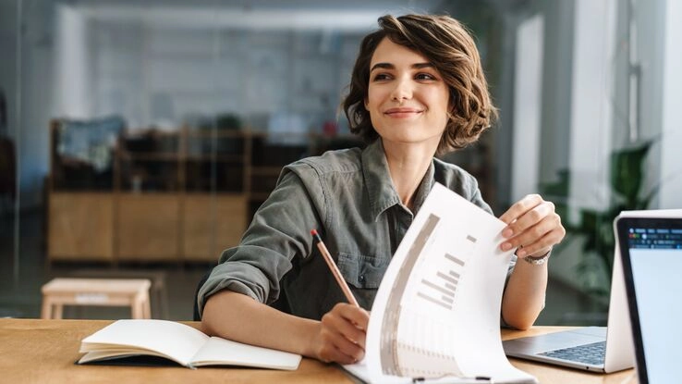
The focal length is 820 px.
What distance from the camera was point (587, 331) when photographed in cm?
152

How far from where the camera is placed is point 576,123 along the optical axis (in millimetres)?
4766

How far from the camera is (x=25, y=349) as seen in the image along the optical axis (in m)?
1.26

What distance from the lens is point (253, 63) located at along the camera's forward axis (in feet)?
16.8

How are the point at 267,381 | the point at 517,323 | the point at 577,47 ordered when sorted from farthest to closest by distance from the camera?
the point at 577,47 → the point at 517,323 → the point at 267,381

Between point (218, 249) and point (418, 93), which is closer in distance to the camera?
point (418, 93)

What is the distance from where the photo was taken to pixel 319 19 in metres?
5.14

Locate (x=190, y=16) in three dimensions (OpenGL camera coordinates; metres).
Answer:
(-0.93, 1.09, -5.09)

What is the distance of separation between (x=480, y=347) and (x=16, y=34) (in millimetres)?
4222

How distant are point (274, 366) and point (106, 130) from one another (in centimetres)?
415

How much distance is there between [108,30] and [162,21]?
0.33 metres

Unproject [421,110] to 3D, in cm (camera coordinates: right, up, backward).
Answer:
(16, 16, -164)

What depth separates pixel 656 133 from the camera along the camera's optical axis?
4.42 metres

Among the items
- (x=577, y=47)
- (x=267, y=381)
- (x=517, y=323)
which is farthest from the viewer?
(x=577, y=47)

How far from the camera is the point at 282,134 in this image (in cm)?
520

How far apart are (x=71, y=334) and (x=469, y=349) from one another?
0.67 metres

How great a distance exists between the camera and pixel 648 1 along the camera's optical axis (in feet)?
14.7

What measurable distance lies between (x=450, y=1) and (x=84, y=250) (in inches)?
108

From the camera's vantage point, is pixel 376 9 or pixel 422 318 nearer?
pixel 422 318

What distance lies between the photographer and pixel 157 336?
1.25 metres

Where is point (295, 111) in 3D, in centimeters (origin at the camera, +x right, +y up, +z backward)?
(-29, 51, -516)

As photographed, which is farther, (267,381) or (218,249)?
(218,249)

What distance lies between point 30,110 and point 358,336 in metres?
4.09
